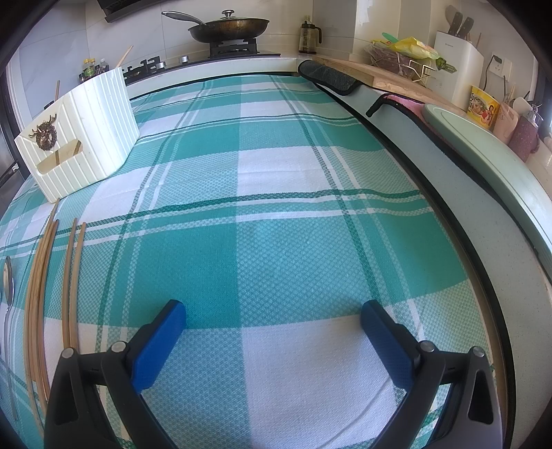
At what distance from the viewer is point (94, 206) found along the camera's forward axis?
6.58 inches

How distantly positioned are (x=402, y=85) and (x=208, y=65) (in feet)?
1.729

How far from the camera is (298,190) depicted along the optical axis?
0.551 feet

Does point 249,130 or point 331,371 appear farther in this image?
point 249,130

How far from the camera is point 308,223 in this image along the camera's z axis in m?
0.147

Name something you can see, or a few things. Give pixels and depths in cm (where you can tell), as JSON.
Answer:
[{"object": "lidded pan", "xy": [229, 25]}, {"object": "wooden board", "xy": [382, 78], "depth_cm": 20.2}, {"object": "knife block", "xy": [457, 65]}, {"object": "dark mat", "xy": [327, 78], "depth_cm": 30.6}, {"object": "holder", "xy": [82, 134]}]

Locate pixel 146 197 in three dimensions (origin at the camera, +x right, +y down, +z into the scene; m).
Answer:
(-0.117, -0.038, 0.169)

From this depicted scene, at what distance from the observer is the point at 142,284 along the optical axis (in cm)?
11.9

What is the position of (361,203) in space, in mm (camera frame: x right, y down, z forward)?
(72, -29, 160)

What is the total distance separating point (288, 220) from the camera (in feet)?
0.488

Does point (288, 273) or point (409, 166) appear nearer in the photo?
point (288, 273)

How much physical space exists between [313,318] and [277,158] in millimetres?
153

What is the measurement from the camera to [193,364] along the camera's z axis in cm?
9.2

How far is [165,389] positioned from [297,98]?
0.431 metres

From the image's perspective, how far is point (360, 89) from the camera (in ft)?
0.759

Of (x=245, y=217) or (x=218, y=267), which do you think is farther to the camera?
(x=245, y=217)

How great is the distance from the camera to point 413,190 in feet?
0.569

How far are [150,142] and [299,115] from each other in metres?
0.216
